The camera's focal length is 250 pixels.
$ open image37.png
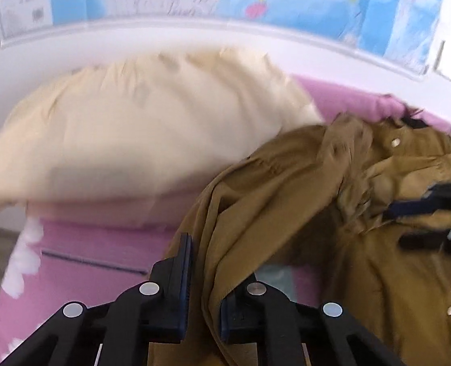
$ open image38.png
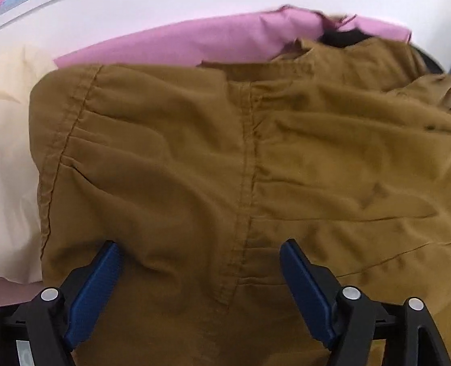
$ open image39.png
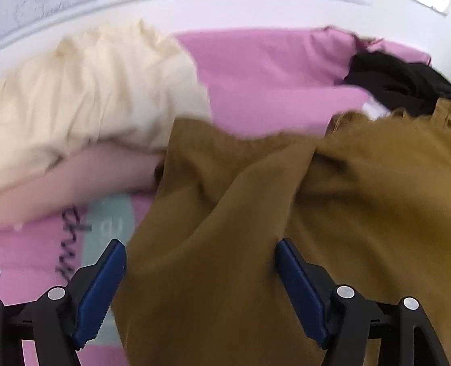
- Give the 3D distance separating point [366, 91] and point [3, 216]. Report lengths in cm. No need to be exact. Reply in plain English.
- They're about 53 cm apart.
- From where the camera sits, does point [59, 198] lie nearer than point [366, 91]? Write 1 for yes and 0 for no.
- 1
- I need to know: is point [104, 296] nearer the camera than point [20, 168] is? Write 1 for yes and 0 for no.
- 1
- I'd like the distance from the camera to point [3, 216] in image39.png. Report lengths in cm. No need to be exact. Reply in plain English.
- It's 19 cm away.
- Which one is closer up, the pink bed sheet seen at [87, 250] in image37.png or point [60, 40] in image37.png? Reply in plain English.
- The pink bed sheet seen at [87, 250] in image37.png is in front.
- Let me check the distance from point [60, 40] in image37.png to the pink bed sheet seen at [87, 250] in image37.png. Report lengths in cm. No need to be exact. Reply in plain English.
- They're about 41 cm apart.
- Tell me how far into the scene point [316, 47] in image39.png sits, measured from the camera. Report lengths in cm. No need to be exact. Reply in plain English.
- About 39 cm.
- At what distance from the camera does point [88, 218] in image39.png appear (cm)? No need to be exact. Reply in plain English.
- I'd estimate 21 cm.
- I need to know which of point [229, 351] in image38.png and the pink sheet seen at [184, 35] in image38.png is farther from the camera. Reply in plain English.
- I'd go with the pink sheet seen at [184, 35] in image38.png.
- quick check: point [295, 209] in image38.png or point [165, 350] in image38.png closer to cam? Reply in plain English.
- Point [165, 350] in image38.png.
